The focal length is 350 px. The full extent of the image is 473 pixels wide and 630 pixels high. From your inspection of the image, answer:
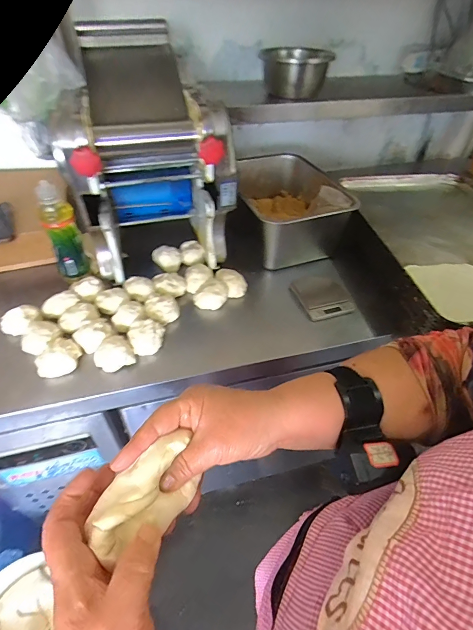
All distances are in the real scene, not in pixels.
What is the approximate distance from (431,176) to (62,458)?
127.7 centimetres

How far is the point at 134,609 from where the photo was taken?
19.3 centimetres

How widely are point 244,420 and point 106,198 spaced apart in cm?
68.5

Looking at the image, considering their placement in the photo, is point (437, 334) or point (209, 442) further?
point (437, 334)

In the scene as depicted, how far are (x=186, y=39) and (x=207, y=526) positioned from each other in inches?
58.05

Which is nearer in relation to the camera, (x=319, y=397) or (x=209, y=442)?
(x=209, y=442)

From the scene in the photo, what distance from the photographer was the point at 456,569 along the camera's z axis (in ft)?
0.611

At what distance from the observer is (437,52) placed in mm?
1083

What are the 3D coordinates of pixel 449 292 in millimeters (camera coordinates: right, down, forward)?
(474, -50, 781)

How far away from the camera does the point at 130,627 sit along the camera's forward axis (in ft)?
0.617

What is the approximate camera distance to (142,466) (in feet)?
0.867

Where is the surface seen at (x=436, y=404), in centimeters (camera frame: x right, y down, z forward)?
(17.3, 7.7, 30.3)

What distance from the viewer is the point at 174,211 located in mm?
831

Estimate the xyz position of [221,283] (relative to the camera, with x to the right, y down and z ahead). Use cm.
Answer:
(-3.3, -7.0, 78.6)

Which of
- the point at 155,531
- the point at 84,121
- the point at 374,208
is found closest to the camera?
the point at 155,531

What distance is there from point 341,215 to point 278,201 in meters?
0.296

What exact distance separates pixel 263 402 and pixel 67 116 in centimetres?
57.9

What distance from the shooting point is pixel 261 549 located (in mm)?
1160

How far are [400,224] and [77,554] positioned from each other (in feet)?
3.334

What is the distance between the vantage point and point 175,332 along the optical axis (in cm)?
75.1

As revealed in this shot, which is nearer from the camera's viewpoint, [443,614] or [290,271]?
[443,614]

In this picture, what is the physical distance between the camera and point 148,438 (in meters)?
0.271

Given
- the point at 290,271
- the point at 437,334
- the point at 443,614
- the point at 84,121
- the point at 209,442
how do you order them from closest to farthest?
the point at 443,614 → the point at 209,442 → the point at 437,334 → the point at 84,121 → the point at 290,271
